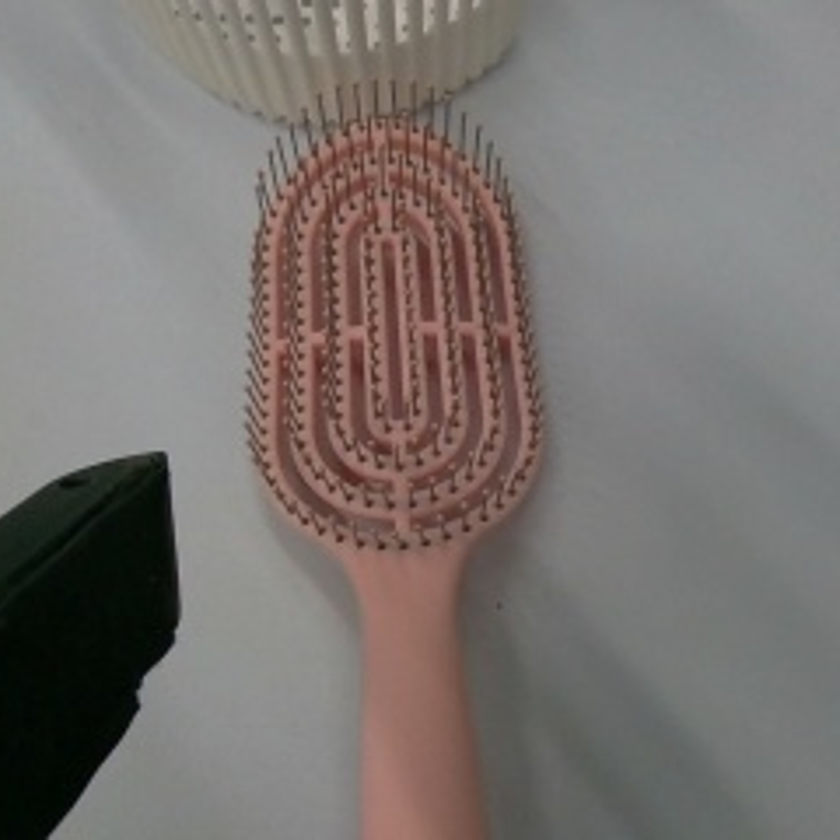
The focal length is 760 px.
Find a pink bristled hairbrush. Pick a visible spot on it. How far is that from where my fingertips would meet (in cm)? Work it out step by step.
Where the fingertips would meet: at (527, 464), depth ≈ 11.2 cm
Pink bristled hairbrush: at (393, 397), depth ≈ 18.8 cm
Forward = object depth − fingertip depth = 18.8 − 11.2 = 7.6 cm
Right of the fingertips ≈ -2.7 cm
Down from the fingertips ≈ -1.2 cm
Straight-line distance = √(forward² + right² + down²) = √(7.6² + (-2.7)² + (-1.2)²) = 8.2 cm
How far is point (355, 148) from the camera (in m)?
0.205
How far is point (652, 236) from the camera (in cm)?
21.8
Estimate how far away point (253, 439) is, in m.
0.180
